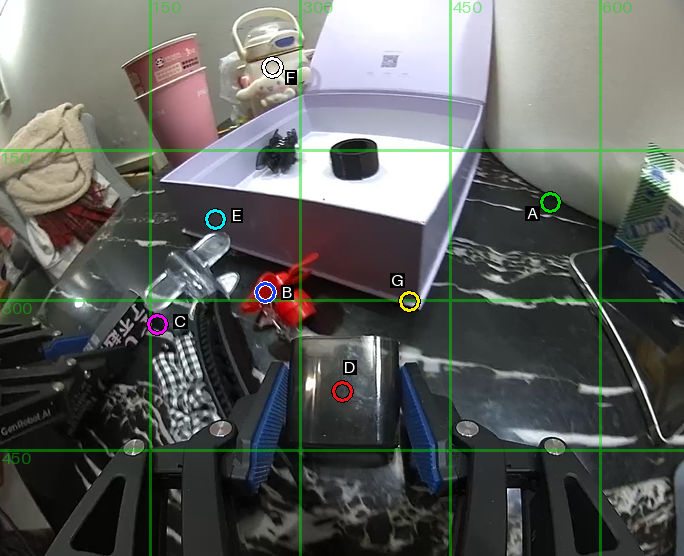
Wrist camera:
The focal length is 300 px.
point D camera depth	10 cm
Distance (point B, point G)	8 cm
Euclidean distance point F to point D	38 cm
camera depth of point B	15 cm
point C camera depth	19 cm
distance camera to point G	17 cm
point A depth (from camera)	22 cm
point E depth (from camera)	21 cm
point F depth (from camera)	31 cm
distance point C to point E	9 cm
